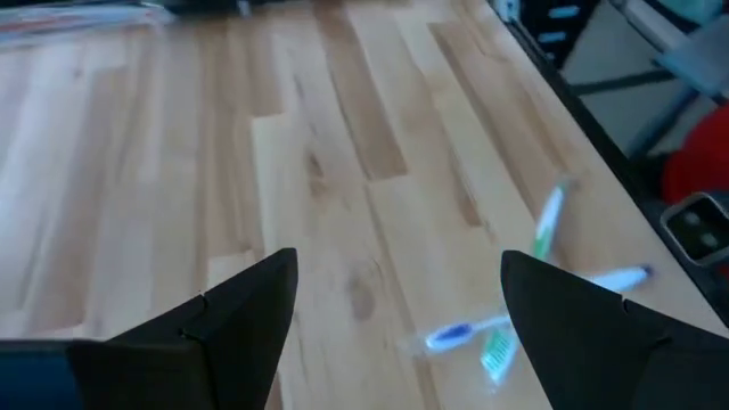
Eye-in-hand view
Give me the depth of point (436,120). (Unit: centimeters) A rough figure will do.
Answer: Looks like 36cm.
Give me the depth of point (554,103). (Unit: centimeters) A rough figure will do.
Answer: Looks like 38cm.
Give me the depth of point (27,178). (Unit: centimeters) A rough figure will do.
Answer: Looks like 32cm.
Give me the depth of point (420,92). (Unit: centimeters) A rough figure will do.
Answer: Looks like 38cm.
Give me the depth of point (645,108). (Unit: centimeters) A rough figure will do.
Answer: Looks like 159cm.
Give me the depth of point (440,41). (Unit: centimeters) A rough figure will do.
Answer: Looks like 43cm.
